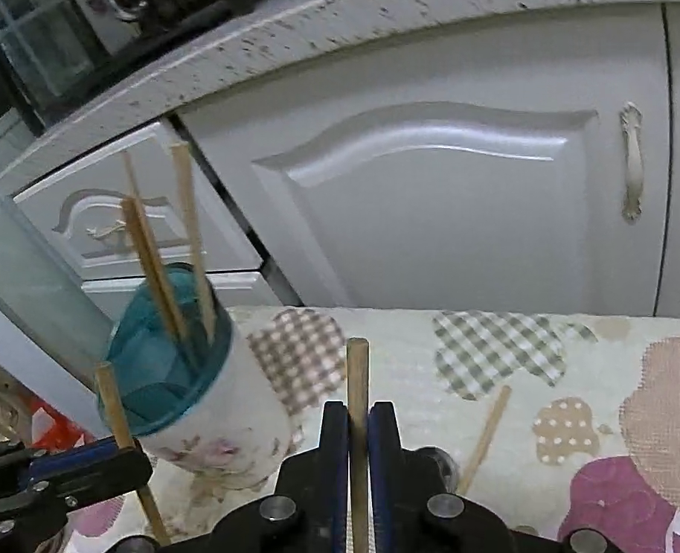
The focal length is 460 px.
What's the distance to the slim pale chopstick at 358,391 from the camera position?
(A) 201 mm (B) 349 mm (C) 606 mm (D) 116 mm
(D)
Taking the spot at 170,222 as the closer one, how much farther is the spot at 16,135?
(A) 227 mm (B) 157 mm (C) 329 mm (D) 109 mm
(B)
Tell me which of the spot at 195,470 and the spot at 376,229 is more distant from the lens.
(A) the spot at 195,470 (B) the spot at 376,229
(B)
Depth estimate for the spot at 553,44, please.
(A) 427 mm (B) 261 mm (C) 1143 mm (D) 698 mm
(B)
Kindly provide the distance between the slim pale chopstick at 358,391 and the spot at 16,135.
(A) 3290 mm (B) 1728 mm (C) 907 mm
(C)
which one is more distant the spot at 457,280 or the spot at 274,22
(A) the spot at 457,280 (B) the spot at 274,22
(A)
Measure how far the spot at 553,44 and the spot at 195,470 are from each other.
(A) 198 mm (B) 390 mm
(B)
